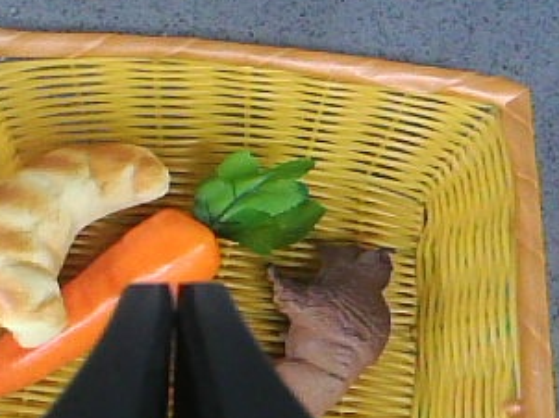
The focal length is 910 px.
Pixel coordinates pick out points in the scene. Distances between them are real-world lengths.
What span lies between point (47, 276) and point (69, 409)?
0.320 meters

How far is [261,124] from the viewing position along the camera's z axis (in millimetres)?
465

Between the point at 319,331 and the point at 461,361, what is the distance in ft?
0.206

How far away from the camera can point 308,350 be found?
1.387 feet

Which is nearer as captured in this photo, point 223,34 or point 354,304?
point 354,304

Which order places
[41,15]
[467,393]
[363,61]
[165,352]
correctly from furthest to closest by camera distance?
[41,15]
[363,61]
[467,393]
[165,352]

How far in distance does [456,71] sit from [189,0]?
0.555ft

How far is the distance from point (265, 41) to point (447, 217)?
146mm

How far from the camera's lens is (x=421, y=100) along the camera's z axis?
0.449 meters

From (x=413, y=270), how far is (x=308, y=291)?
0.213 ft

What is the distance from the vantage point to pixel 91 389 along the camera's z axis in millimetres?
86

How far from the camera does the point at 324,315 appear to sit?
42.2 cm

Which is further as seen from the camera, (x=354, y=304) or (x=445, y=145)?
(x=445, y=145)

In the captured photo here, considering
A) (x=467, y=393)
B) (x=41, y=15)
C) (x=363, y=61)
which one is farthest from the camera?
(x=41, y=15)

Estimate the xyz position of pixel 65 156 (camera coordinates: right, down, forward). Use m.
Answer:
(-0.102, -0.025, 0.429)

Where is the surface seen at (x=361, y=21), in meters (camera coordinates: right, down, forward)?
(0.048, -0.109, 0.529)

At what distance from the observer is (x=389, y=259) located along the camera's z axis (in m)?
0.445

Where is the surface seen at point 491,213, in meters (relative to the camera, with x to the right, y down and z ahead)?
(0.096, 0.001, 0.434)

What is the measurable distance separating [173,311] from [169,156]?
1.220ft

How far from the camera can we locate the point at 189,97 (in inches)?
17.85

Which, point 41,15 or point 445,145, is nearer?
point 445,145

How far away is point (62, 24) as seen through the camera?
20.26 inches

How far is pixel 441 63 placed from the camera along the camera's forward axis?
1.711 feet
